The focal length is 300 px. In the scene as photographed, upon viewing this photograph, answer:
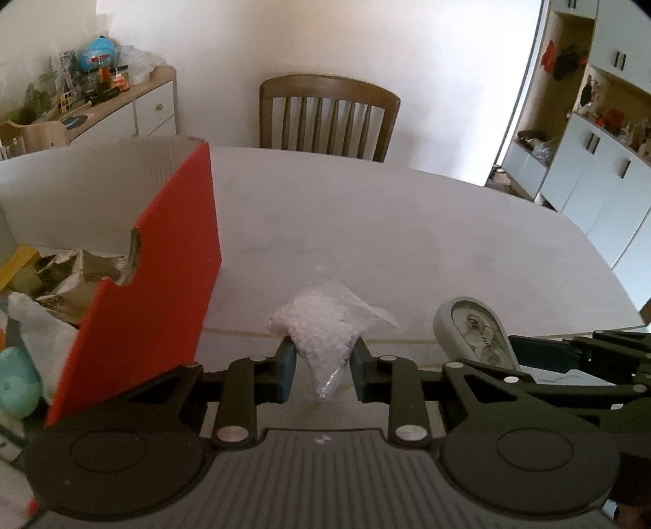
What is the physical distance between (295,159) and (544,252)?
14.24 inches

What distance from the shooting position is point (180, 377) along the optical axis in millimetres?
84

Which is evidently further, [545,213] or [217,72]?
[217,72]

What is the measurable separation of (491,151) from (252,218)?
1.182 m

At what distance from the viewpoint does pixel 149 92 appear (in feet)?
2.167

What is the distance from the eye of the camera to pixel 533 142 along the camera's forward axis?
205.4 centimetres

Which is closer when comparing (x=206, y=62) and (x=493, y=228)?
(x=493, y=228)

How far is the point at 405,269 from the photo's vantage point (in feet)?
0.871

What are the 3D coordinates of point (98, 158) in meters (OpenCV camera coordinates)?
(-0.167, -0.084, 0.170)

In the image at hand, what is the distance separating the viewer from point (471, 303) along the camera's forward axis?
0.593 feet

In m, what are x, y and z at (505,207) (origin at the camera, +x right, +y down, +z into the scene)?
(0.277, -0.096, 0.394)

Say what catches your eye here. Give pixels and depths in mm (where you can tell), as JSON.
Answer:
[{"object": "teal toy", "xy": [16, 383]}, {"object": "wooden chair", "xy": [330, 118], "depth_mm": 925}, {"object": "red box", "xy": [163, 285], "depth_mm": 130}, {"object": "cluttered sideboard", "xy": [122, 106], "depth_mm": 549}]

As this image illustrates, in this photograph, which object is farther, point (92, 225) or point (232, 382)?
point (92, 225)

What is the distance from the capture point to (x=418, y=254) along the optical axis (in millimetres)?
282

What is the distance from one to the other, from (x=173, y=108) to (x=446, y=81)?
965 millimetres

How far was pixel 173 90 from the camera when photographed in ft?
2.684

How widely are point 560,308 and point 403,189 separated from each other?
0.792 ft

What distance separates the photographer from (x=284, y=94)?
818 millimetres
